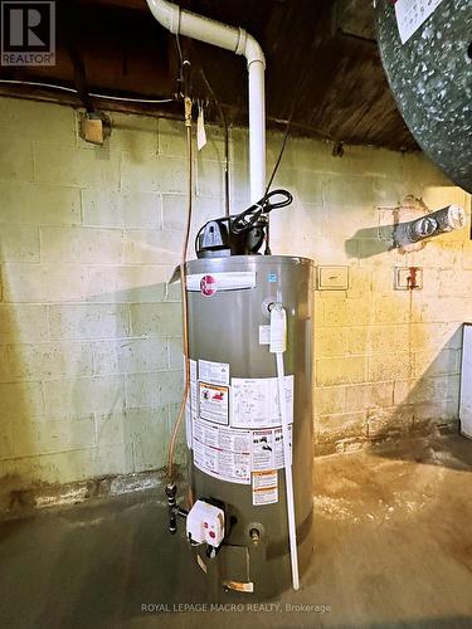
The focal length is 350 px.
Would you mind estimating how wide the gas water heater is?
[A] 2.23 metres [B] 1.06 metres [C] 0.50 metres [D] 0.24 metres
=> [C] 0.50 metres
which is larger the hanging paper tag or the gas water heater
[A] the hanging paper tag [B] the gas water heater
=> [B] the gas water heater
How far from the camera would you say the gas water heater is?
[A] 1.37 metres [B] 2.18 metres [C] 0.54 metres [D] 0.86 metres
=> [A] 1.37 metres
How much is the distance from the black electrical wire at 259,210 to the gas water heater at 251,414?
[A] 1.34 metres [B] 0.80 metres [C] 2.25 metres [D] 0.48 metres
=> [B] 0.80 metres
